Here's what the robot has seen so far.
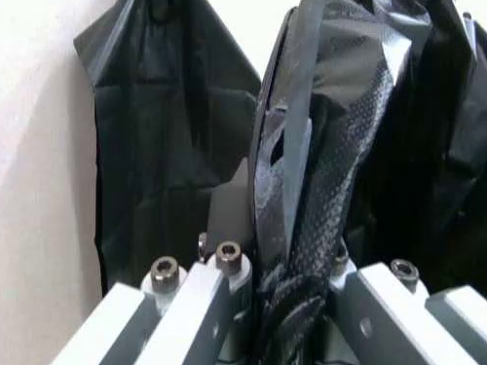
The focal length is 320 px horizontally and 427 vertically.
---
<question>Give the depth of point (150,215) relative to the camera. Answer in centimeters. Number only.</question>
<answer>43.2</answer>
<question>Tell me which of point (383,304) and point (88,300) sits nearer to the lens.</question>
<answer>point (383,304)</answer>
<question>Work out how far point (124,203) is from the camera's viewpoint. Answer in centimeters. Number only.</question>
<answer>36.8</answer>
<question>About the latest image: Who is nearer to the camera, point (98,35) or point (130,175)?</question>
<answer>point (98,35)</answer>
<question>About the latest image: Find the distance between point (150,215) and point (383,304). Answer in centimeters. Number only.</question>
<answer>39.5</answer>
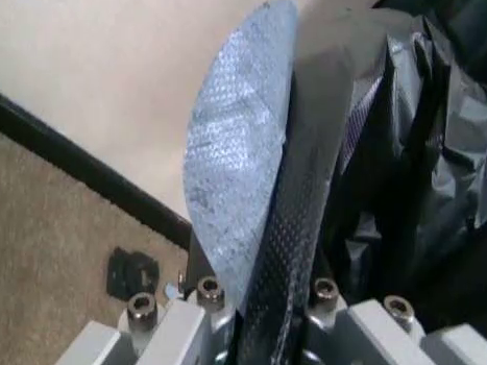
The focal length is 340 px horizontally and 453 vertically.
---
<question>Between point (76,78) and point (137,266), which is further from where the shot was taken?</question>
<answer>point (137,266)</answer>
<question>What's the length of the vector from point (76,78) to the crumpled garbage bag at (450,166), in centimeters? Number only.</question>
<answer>38.1</answer>
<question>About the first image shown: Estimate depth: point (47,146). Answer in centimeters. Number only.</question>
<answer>34.0</answer>
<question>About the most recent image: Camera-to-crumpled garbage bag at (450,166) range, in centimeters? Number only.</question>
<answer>18.4</answer>
